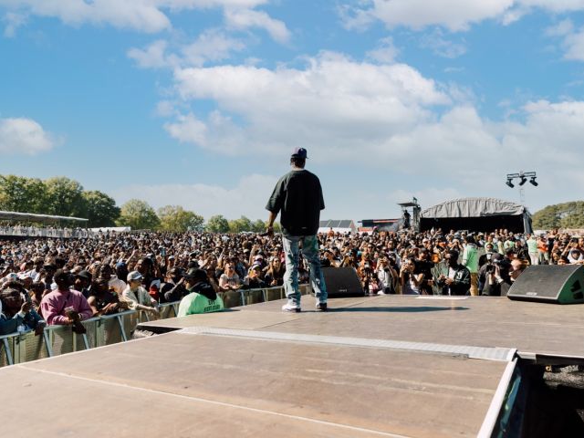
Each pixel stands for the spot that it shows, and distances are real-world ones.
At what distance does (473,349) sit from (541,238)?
63.3 ft

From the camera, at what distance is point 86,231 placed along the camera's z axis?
5626cm

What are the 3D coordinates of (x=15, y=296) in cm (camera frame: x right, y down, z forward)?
(-335, 94, 539)

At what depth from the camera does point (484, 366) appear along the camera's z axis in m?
2.39

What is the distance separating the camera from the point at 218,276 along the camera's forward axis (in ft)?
35.7

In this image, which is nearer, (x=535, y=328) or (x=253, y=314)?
(x=535, y=328)

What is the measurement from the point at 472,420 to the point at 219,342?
1.99 meters

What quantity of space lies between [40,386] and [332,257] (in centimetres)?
1129

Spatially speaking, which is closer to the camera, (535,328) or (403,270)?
(535,328)

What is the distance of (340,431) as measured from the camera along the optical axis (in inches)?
65.3

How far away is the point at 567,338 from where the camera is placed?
9.61ft

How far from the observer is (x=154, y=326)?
3958 mm

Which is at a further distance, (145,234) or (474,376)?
(145,234)

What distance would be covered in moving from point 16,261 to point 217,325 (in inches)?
790

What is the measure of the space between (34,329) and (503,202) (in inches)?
1063

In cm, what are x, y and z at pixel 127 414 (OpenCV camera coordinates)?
(-70, 83, 189)

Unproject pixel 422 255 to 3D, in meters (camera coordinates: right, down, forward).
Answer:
(3.06, 0.87, 10.34)

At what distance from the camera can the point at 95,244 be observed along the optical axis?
33313 millimetres

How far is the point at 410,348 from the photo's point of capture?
9.25 feet

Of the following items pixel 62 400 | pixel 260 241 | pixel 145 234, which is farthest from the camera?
pixel 145 234

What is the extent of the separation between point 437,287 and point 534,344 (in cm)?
632

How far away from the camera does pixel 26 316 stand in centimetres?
532

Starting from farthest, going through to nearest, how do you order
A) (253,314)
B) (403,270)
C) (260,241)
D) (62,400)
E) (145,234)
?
(145,234) > (260,241) > (403,270) > (253,314) > (62,400)
